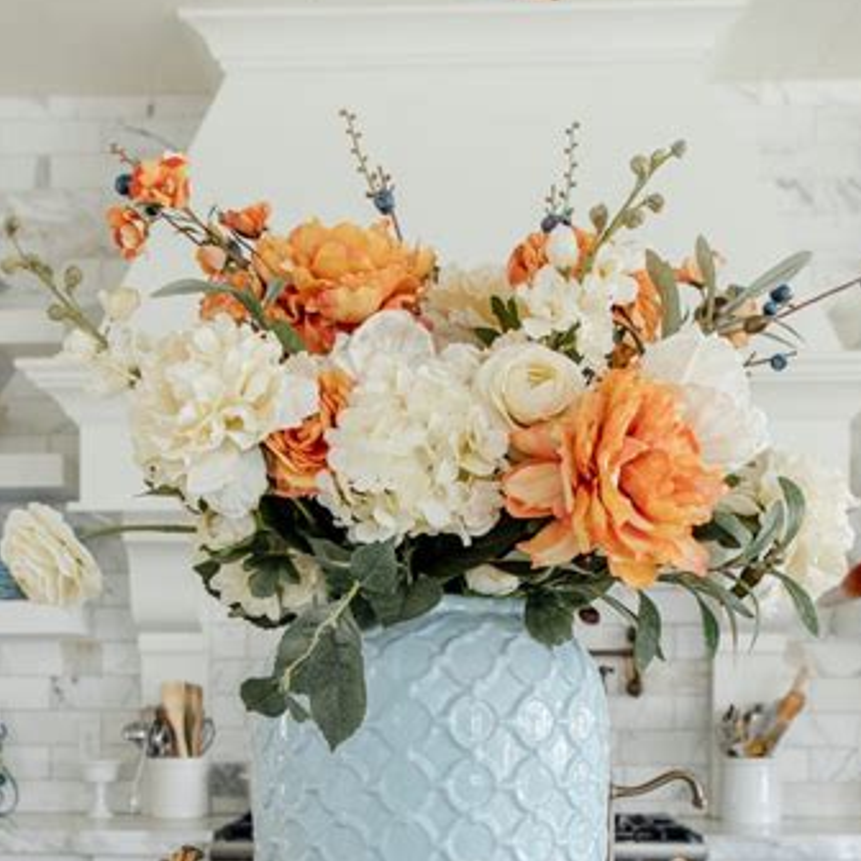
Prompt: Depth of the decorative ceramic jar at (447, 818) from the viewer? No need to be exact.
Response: 136 centimetres

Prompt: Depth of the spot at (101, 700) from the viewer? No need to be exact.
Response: 435 centimetres

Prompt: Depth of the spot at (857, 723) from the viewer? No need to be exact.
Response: 428 centimetres

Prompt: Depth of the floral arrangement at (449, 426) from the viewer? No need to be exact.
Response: 122 centimetres

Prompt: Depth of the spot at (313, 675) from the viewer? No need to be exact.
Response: 126 centimetres

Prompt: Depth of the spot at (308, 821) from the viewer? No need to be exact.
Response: 138 centimetres

